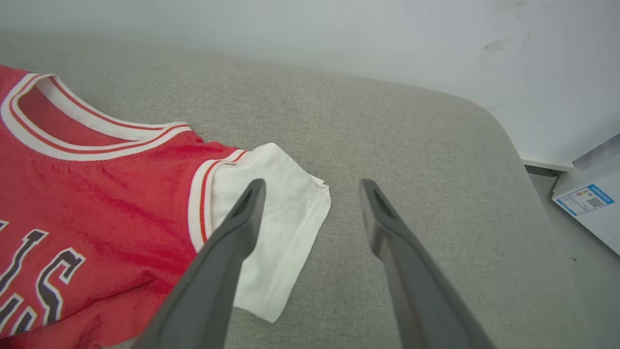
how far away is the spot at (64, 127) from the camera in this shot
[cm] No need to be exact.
22
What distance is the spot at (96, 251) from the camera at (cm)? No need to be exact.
17
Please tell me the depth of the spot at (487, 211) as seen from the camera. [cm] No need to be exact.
26
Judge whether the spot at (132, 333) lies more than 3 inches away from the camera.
yep
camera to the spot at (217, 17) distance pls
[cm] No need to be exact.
46
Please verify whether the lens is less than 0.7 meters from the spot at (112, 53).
yep
